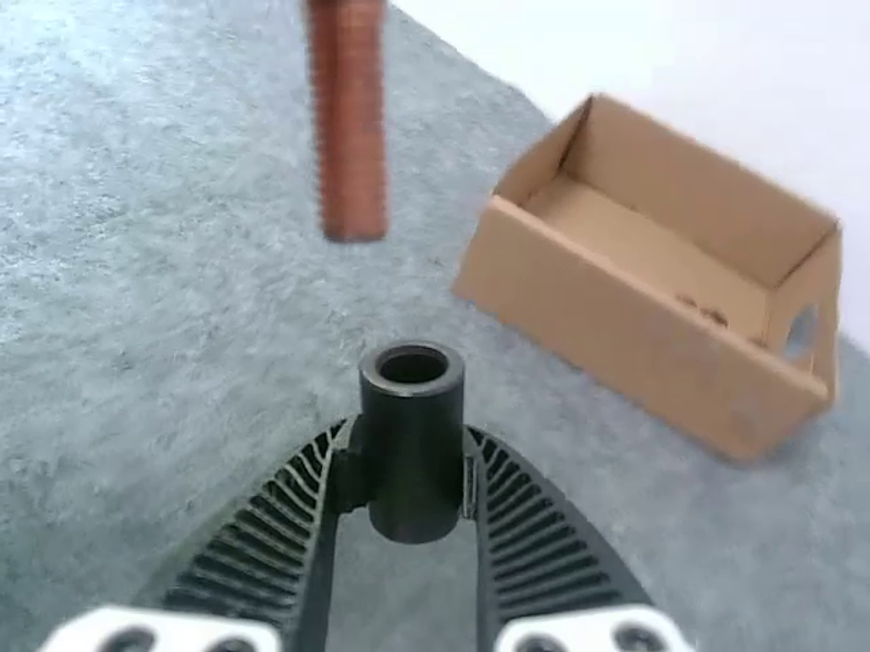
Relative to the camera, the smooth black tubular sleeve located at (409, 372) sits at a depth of 0.130 metres.
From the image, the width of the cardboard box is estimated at 0.198 metres.
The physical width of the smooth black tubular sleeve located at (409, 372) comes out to 0.020 metres.
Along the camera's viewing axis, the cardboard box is 0.432 metres out.
